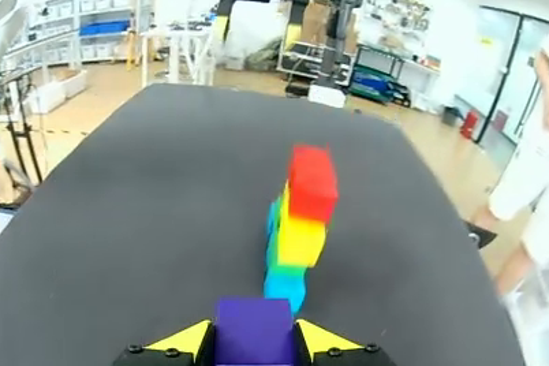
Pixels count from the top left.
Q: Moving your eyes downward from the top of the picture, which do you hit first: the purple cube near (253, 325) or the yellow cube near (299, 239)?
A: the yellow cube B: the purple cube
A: A: the yellow cube
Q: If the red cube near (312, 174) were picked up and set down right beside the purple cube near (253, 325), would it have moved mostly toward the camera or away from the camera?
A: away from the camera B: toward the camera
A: B: toward the camera
